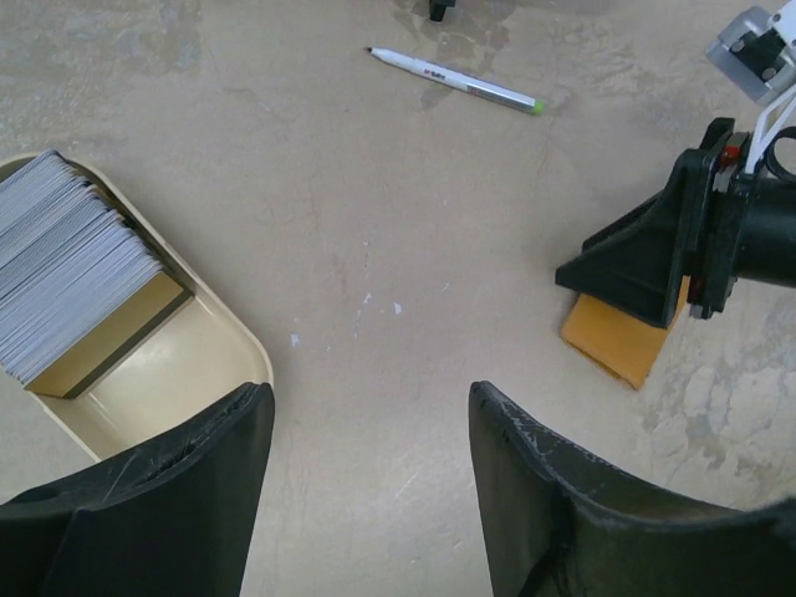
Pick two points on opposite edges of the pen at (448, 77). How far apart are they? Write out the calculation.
Physical span ~ 12.8 cm
Edge pixels: (368, 50), (540, 109)
Span in the image = sqrt((540 - 368)**2 + (109 - 50)**2) = 182 px
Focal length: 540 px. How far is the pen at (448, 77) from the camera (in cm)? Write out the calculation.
Distance from the camera = focal length * physical span / span in the image = 540 * 12.8 / 182 = 38.0 cm
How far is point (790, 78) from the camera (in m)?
0.243
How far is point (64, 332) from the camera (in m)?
0.256
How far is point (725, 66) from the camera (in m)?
0.255
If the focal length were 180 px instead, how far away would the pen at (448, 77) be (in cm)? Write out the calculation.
Distance from the camera = focal length * physical span / span in the image = 180 * 12.8 / 182 = 12.7 cm
